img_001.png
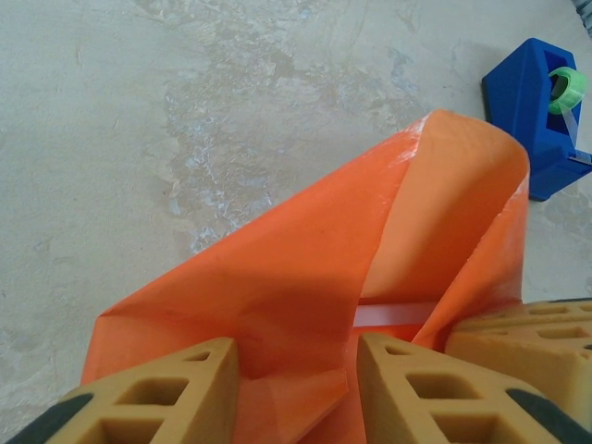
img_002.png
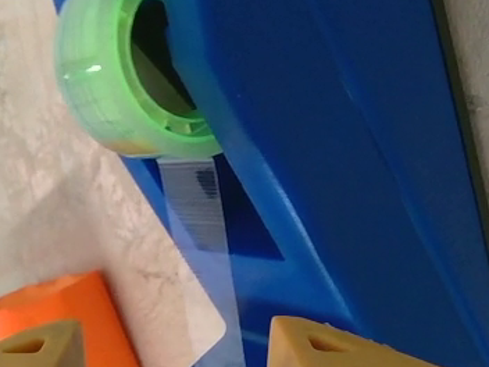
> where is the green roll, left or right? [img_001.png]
right
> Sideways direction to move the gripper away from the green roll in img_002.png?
right
